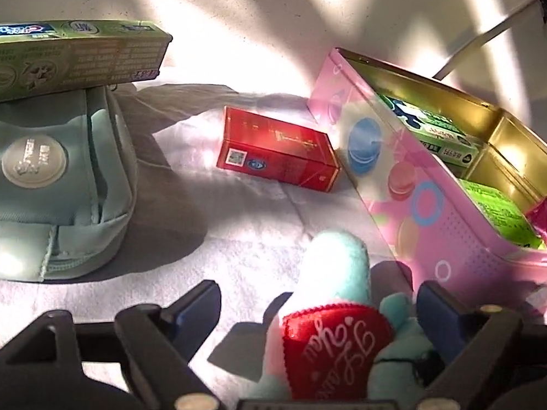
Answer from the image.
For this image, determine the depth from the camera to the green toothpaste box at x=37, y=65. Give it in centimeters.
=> 20.0 cm
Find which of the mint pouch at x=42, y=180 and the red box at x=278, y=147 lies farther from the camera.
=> The red box
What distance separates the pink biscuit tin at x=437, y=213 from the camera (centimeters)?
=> 25.2 cm
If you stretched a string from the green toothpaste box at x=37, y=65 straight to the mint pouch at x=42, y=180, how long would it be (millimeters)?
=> 93 mm
